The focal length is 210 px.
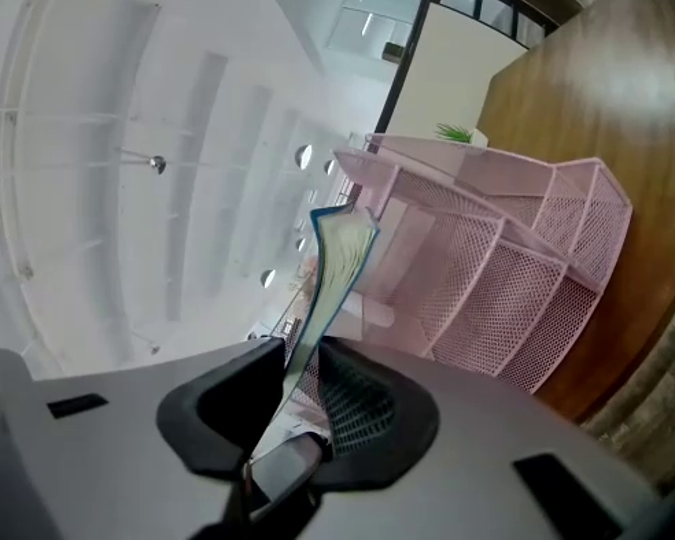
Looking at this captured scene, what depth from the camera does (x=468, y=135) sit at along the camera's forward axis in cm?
42.0

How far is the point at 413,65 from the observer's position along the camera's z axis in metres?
0.456

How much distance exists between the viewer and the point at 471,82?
445 millimetres

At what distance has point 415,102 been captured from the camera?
0.505m
